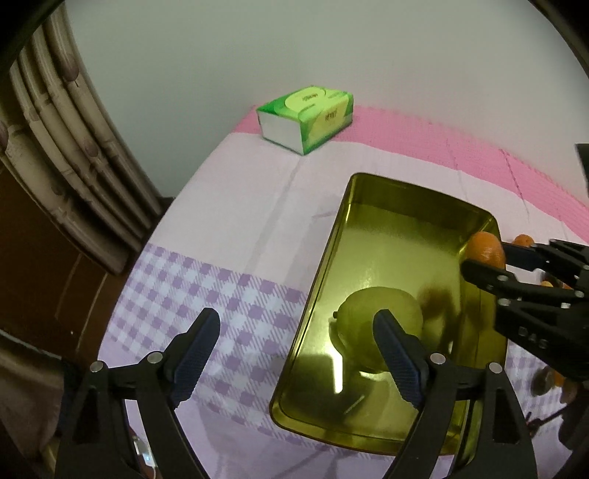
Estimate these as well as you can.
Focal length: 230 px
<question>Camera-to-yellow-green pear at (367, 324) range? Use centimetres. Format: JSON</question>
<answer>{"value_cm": 13.3}</answer>
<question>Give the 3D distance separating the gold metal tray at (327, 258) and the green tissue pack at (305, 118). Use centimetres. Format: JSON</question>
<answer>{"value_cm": 20.1}</answer>
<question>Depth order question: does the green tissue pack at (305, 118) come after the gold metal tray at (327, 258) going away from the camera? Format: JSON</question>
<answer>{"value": true}</answer>
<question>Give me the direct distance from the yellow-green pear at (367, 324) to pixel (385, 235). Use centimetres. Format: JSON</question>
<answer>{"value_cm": 12.4}</answer>
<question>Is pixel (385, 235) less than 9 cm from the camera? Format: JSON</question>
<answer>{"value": false}</answer>
